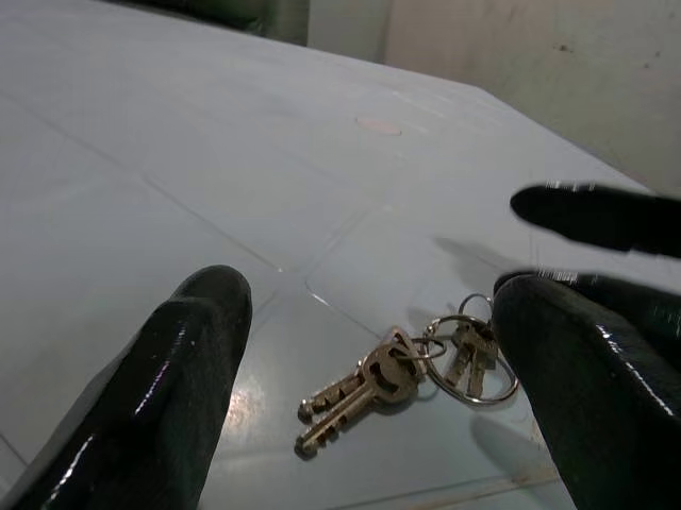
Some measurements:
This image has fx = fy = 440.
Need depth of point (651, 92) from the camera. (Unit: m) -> 0.841
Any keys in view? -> yes
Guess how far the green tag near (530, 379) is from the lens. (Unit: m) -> green tag not visible
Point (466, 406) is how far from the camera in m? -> 0.152
